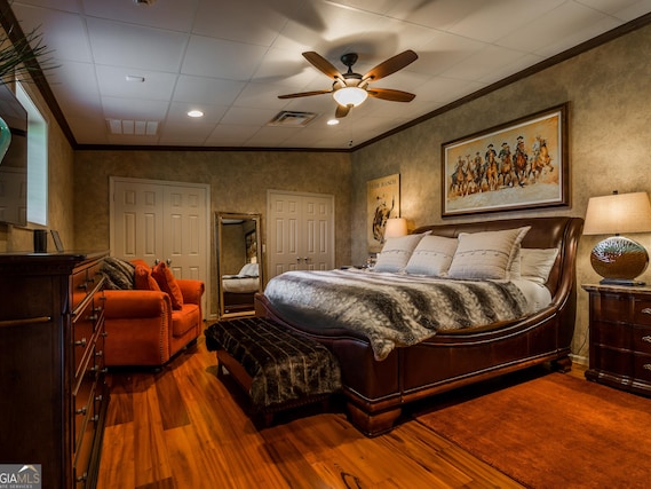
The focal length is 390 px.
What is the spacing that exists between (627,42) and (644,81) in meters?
0.37

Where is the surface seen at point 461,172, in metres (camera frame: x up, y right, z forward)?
(0.86, 1.62, 4.55)

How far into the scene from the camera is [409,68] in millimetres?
3594

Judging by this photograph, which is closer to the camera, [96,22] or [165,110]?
[96,22]

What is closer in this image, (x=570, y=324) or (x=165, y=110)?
(x=570, y=324)

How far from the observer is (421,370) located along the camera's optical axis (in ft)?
7.95

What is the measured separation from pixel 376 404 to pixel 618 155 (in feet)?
9.20

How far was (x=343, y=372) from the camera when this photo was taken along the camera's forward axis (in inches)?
97.1

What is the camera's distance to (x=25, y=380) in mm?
1107

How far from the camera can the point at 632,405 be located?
2.48m

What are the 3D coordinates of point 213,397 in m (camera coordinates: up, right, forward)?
(-1.10, -0.80, 2.78)

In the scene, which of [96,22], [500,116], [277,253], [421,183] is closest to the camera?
[96,22]

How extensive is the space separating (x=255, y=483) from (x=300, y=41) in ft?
9.72

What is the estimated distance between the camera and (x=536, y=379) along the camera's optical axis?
3029 millimetres

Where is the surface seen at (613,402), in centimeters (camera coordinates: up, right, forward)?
(-106, 193, 254)

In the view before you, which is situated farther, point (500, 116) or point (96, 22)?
point (500, 116)

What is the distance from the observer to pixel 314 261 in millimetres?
6588

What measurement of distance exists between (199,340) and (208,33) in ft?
10.5

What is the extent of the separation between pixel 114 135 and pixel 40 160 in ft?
5.28

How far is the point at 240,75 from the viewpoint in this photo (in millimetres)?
3528

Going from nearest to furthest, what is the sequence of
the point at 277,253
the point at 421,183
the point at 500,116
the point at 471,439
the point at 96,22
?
the point at 471,439 → the point at 96,22 → the point at 500,116 → the point at 421,183 → the point at 277,253

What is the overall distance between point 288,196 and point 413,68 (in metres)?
3.27

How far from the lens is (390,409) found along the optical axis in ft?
7.46
